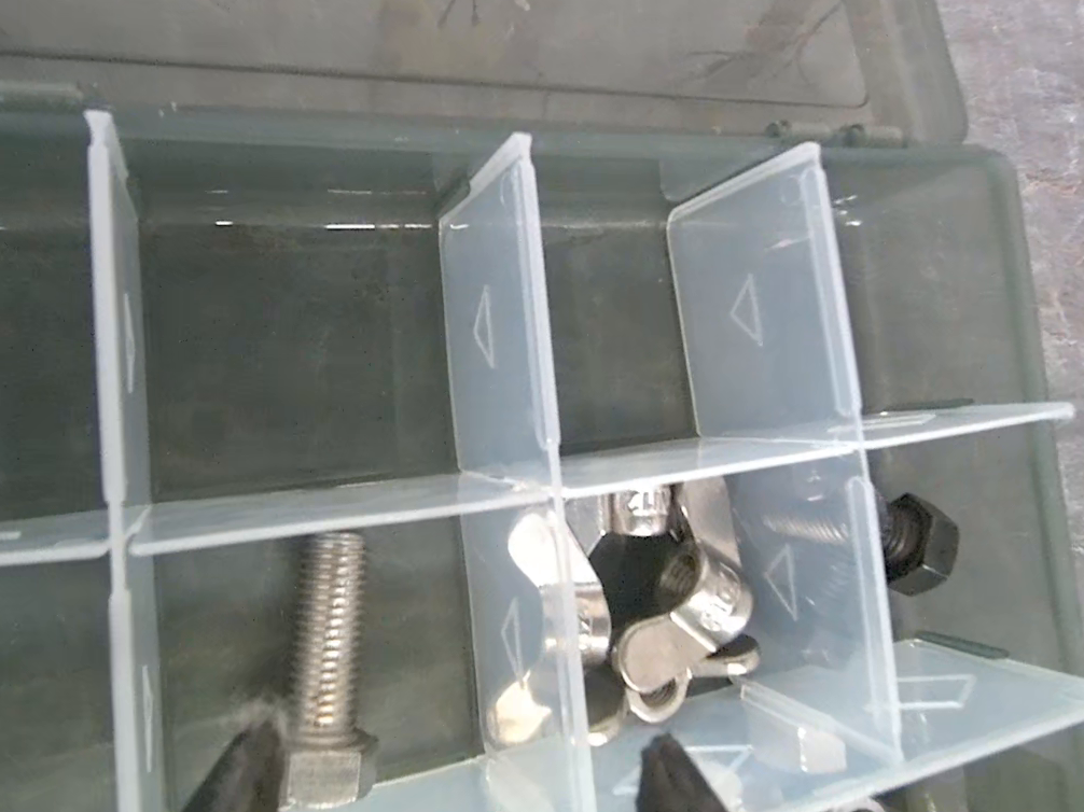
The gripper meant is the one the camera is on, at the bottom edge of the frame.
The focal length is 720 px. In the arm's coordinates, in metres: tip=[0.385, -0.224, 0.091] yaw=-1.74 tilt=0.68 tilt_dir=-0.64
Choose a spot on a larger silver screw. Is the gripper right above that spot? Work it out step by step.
Larger silver screw: at (331, 764)
Going straight down, the gripper lands at: (348, 649)
Error right in the picture ≈ -0.005 m
Error up in the picture ≈ -0.019 m
Picture right, in the arm's axes = (cos(yaw), sin(yaw)) = (cos(-1.74), sin(-1.74)) = (-0.168, -0.986)
Picture up, in the arm's axes = (-sin(yaw), cos(yaw)) = (0.986, -0.168)
Move = error right · picture right + error up · picture up = -0.005 · (-0.168, -0.986) + (-0.019) · (0.986, -0.168) = (-0.018, 0.008) m
New position = tip + move = (0.385, -0.224) + (-0.018, 0.008) = (0.367, -0.216) m
Distance to move = √((-0.018)² + 0.008²) = 0.01970 m
Lined up (within 0.02 m)? 0.01970 < 0.02, so yes
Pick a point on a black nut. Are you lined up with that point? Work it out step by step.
Black nut: at (920, 535)
Going straight down, the gripper lands at: (348, 649)
Error right in the picture ≈ 0.159 m
Error up in the picture ≈ 0.016 m
Picture right, in the arm's axes = (cos(yaw), sin(yaw)) = (cos(-1.74), sin(-1.74)) = (-0.168, -0.986)
Picture up, in the arm's axes = (-sin(yaw), cos(yaw)) = (0.986, -0.168)
Move = error right · picture right + error up · picture up = 0.159 · (-0.168, -0.986) + 0.016 · (0.986, -0.168) = (-0.011, -0.159) m
New position = tip + move = (0.385, -0.224) + (-0.011, -0.159) = (0.374, -0.383) m
Distance to move = √((-0.011)² + (-0.159)²) = 0.159 m
Lined up (within 0.02 m)? 0.159 ≥ 0.02, so no
